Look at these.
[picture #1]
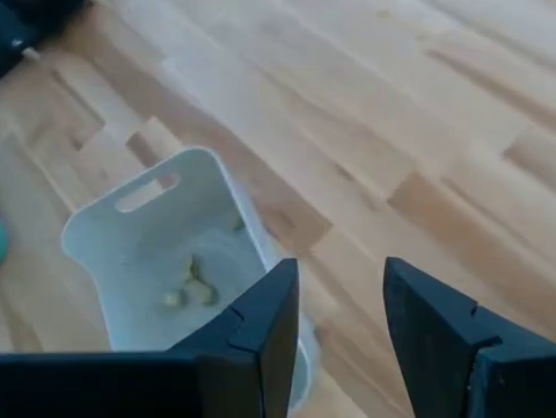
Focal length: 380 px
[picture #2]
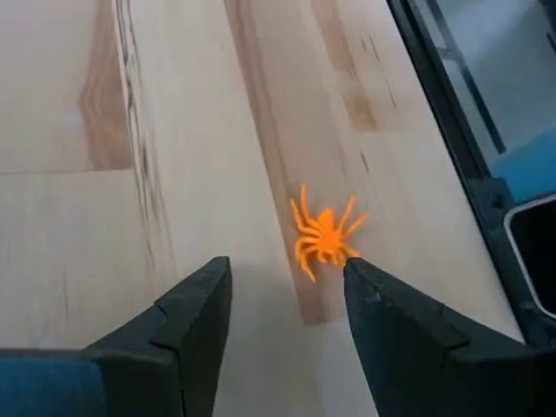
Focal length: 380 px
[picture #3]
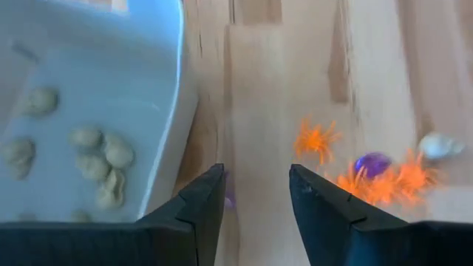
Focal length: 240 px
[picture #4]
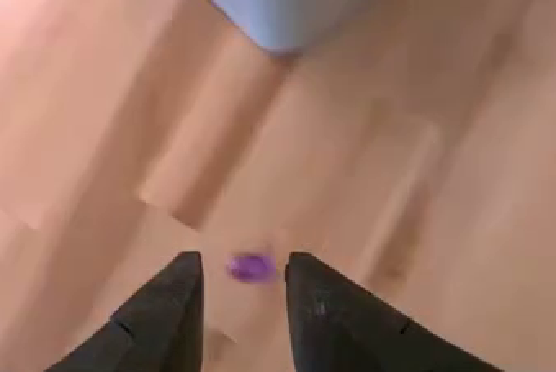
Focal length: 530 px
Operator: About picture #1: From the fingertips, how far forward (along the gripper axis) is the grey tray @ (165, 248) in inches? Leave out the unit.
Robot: 8.6
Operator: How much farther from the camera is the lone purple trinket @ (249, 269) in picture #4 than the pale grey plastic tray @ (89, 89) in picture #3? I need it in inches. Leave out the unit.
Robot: 4.5
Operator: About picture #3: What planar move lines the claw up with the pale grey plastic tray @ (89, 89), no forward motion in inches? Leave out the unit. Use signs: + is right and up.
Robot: [-4.6, 1.1]
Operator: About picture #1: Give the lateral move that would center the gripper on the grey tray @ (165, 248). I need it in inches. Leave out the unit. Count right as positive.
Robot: -5.7
